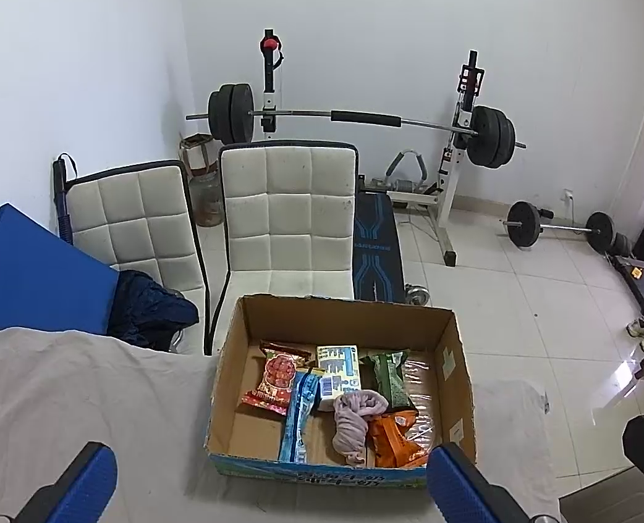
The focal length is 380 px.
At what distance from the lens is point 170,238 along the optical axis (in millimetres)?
1006

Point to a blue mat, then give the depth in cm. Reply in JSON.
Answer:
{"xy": [31, 271], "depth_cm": 68.0}

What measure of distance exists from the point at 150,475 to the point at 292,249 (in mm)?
806

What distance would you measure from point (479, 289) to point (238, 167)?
1.327 m

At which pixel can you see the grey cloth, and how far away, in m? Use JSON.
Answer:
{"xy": [80, 407], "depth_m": 0.479}

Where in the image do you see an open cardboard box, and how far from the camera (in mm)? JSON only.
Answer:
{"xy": [455, 382], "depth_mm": 494}

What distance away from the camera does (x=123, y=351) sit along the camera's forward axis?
0.568 m

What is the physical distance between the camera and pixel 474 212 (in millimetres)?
2320

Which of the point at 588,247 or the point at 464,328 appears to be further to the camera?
the point at 588,247

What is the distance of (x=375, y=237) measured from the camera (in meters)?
1.706

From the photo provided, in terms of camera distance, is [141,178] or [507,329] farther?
[507,329]

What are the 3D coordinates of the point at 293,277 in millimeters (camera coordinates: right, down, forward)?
(-86, 49, 1162)

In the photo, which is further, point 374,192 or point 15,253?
point 374,192

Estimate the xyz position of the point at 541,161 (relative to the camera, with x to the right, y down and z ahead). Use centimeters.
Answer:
(137.1, -67.8, 204.0)

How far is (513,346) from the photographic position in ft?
4.970

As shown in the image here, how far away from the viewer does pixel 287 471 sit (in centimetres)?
39.3

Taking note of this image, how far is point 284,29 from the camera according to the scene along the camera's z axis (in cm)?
163.8

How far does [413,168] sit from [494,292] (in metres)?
0.809

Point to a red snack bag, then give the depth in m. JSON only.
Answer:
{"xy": [276, 377], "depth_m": 0.523}

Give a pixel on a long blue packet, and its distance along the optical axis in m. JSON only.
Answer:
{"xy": [298, 422], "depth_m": 0.468}

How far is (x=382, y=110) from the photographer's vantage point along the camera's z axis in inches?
74.86

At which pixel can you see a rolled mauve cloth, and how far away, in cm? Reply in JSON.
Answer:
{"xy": [353, 419], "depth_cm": 45.6}

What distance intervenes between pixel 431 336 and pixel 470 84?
1.483m
